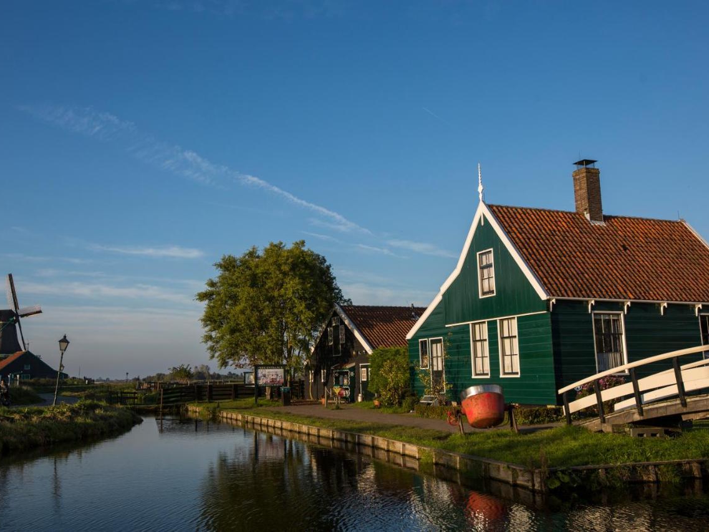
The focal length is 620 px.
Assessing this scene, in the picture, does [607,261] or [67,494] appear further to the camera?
[607,261]

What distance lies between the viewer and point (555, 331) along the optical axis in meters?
19.8

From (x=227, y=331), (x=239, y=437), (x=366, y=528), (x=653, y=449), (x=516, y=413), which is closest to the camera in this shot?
(x=366, y=528)

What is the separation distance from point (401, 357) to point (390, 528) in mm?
18907

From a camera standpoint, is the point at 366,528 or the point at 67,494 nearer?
the point at 366,528

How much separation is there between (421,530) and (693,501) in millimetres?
5014

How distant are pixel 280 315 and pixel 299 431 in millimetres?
17164

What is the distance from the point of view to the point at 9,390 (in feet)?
143

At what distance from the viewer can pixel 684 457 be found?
42.2 ft

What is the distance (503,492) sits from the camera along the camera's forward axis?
12.3m

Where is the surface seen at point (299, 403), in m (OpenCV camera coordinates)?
(-3.50, 8.66, 39.24)

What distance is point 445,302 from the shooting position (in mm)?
25337

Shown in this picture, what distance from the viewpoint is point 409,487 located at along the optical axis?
43.6 ft

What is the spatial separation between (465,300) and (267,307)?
63.7ft

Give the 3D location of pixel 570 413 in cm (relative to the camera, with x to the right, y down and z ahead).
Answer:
(572, 390, 1648)

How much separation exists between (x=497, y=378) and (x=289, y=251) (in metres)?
22.2

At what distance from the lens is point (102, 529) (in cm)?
1077

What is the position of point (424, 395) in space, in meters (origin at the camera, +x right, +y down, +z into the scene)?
(2.92, 5.43, 26.04)

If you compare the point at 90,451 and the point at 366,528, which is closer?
the point at 366,528

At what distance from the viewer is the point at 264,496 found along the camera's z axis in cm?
1304

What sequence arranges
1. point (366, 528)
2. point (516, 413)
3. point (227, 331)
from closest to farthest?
point (366, 528)
point (516, 413)
point (227, 331)

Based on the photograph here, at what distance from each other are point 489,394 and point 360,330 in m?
21.8

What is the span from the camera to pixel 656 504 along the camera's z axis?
36.0 feet
